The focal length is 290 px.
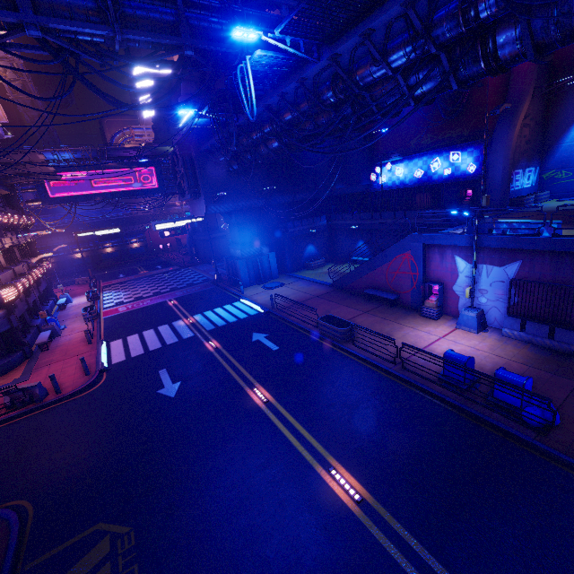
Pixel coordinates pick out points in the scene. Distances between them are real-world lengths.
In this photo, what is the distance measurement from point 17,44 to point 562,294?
23.1 meters

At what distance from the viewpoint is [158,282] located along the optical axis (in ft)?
118

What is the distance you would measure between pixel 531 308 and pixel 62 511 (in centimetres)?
1863

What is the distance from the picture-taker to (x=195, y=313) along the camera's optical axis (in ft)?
76.0

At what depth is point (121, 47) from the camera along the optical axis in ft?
36.9

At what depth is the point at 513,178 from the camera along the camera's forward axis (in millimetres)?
23469

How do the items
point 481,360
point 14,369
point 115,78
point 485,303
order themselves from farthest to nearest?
point 115,78
point 14,369
point 485,303
point 481,360

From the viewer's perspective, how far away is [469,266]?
1471 cm

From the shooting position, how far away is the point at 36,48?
10617mm

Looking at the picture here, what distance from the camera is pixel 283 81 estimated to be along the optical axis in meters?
12.3

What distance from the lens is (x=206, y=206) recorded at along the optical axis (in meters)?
24.1

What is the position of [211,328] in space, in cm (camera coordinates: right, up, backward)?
(-522, -287, -1978)

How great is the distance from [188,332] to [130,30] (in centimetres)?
1557

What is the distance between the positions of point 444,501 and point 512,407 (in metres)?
4.27

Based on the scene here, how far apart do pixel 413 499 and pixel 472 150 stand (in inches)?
1059

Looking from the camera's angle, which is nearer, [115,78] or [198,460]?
[198,460]

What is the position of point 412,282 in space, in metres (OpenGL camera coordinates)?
(7.62, 0.30, -17.48)

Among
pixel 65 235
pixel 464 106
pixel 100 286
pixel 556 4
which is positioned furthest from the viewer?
pixel 65 235

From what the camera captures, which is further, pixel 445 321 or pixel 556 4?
pixel 445 321

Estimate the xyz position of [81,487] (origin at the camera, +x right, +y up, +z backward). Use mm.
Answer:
(-6511, -6341, -9078)

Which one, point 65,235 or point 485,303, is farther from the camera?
point 65,235

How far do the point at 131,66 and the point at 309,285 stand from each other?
18.4 metres

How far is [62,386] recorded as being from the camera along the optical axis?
14.8 m
